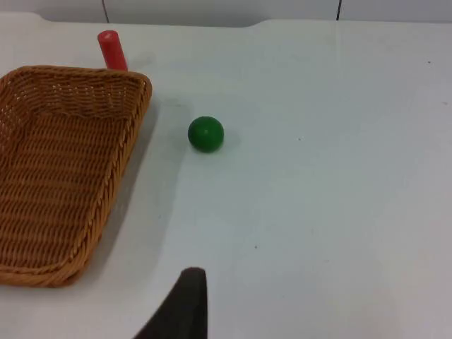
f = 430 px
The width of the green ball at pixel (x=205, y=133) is 4.2 cm.
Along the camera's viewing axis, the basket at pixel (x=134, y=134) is 48.3 cm out.
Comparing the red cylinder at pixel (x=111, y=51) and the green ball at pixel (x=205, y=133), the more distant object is the red cylinder.
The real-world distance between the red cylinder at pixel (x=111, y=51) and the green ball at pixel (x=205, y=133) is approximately 21.0 cm.
